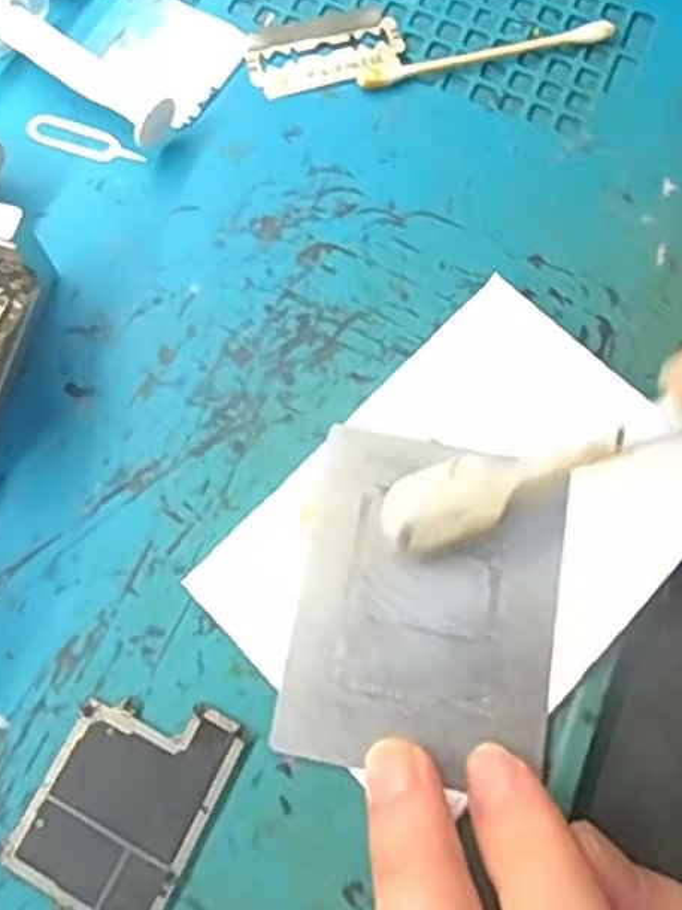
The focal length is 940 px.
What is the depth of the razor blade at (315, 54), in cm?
25.4
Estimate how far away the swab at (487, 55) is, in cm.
25.3
